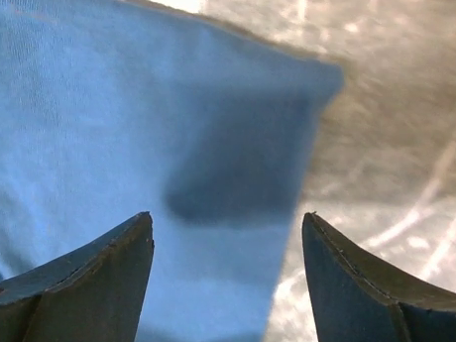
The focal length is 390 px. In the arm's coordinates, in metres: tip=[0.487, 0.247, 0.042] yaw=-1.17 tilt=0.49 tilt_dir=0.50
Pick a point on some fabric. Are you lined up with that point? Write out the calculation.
Fabric: at (75, 112)
Where the gripper would land: (231, 200)
Error right in the picture ≈ -0.059 m
Error up in the picture ≈ 0.039 m
Picture right, in the arm's axes = (cos(yaw), sin(yaw)) = (cos(-1.17), sin(-1.17)) = (0.390, -0.921)
Picture up, in the arm's axes = (-sin(yaw), cos(yaw)) = (0.921, 0.390)
Move = error right * picture right + error up * picture up = -0.059 * (0.390, -0.921) + 0.039 * (0.921, 0.390) = (0.013, 0.070) m
New position = tip + move = (0.487, 0.247) + (0.013, 0.070) = (0.500, 0.317) m
Length of the move = sqrt(0.013^2 + 0.070^2) = 0.071 m
Lined up (within 0.02 m)? 0.071 >= 0.02, so no
